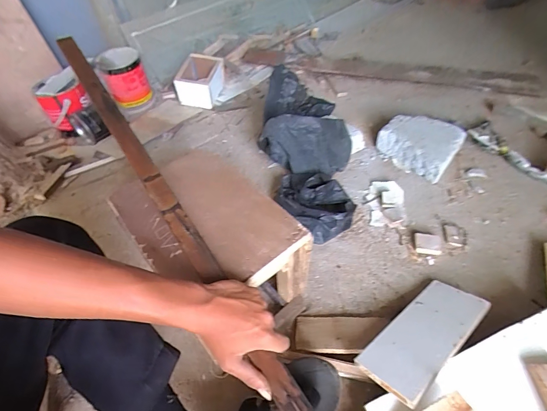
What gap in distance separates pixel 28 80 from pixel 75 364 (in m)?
0.983

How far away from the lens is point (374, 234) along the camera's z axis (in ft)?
2.526

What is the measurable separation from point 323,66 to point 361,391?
1088mm

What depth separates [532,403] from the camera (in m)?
0.481

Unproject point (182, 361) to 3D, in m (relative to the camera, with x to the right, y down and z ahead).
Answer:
(-0.169, 0.290, 0.603)

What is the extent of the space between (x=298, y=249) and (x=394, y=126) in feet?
2.012

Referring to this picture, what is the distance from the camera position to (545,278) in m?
0.663

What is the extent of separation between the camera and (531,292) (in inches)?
25.50

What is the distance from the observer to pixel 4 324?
0.436m

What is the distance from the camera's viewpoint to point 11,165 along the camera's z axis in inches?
37.44

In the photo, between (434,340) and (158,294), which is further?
(434,340)

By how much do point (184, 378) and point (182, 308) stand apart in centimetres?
29.9

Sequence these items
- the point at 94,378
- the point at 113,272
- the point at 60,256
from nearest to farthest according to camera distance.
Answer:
the point at 60,256
the point at 113,272
the point at 94,378

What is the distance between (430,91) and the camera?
1166mm

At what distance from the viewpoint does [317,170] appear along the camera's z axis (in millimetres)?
847

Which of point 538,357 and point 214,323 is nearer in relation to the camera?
point 214,323

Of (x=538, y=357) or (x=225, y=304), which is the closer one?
(x=225, y=304)

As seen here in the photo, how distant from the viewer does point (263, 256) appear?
491 millimetres

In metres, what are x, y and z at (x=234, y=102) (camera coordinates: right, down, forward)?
(-0.142, -0.371, 1.167)

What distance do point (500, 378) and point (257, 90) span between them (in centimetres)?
106.4

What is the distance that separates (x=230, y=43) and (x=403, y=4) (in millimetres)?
1071

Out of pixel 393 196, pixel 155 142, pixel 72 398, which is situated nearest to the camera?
pixel 72 398

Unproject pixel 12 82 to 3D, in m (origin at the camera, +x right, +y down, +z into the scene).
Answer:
(-0.809, -0.380, 1.006)
